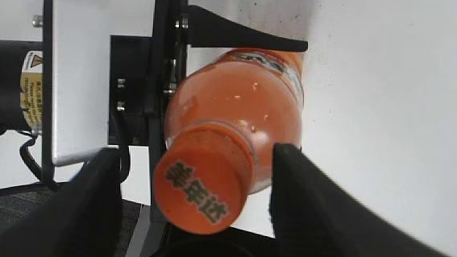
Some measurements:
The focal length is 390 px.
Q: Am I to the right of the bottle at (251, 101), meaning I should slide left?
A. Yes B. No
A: B. No
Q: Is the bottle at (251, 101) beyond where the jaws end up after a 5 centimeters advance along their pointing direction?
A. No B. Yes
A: A. No
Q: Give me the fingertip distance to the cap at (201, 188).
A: 0.009 meters
